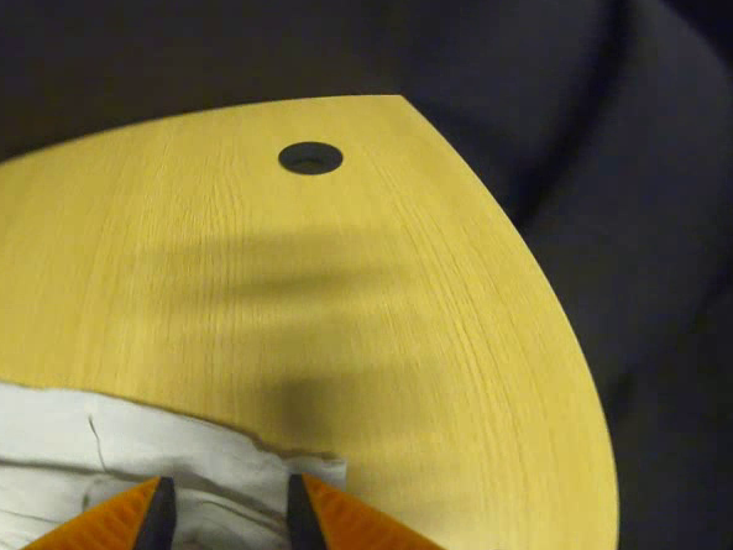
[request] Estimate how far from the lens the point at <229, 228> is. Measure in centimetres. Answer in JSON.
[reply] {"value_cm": 28.4}
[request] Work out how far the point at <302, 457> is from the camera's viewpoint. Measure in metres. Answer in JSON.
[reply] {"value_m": 0.169}
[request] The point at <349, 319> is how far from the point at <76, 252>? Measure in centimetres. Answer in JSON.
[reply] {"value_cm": 22.3}
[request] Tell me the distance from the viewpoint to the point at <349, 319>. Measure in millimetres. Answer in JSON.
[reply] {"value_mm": 240}
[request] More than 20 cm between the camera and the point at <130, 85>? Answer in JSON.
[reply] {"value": true}
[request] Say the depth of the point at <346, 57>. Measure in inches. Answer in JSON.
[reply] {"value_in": 15.5}
